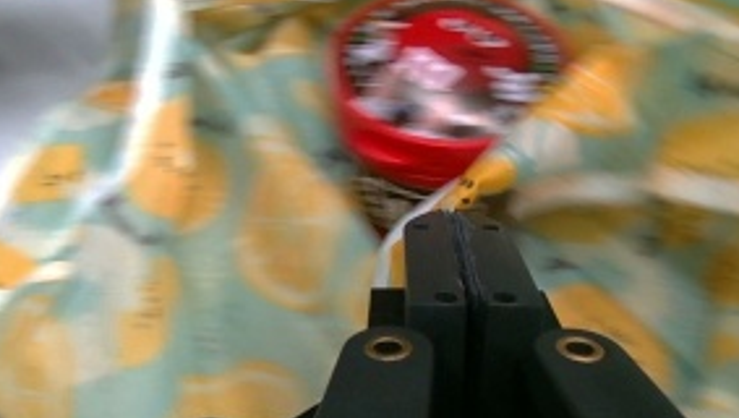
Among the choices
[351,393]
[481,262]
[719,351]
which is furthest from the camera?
[719,351]

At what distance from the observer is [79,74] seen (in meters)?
0.252

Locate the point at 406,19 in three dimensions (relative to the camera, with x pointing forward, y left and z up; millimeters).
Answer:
(154, -10, 50)

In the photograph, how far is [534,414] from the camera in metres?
0.068

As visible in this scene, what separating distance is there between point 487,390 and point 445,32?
4.01 inches

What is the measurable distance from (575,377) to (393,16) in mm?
118

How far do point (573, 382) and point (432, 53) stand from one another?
0.101 metres

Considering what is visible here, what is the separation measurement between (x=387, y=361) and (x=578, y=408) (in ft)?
0.071

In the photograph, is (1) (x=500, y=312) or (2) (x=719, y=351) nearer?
(1) (x=500, y=312)

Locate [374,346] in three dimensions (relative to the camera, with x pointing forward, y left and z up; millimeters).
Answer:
(70, -1, -17)

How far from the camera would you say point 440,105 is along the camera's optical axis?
0.134 m

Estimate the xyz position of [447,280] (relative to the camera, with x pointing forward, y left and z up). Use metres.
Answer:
(0.080, -0.011, -0.010)

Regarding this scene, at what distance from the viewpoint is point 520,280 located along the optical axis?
8.0cm

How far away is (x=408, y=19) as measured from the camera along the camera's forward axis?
0.504 feet

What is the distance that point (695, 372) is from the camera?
0.534 ft

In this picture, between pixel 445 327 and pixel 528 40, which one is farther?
pixel 528 40

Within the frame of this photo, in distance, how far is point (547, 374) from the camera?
2.50 inches

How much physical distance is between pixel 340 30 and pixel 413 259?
0.291 feet

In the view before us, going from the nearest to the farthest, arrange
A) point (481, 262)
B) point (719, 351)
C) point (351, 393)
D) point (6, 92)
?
point (351, 393), point (481, 262), point (719, 351), point (6, 92)

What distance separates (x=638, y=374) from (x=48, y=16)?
299 millimetres

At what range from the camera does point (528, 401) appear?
0.227ft

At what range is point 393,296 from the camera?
0.087 m

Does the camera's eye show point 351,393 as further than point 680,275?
No
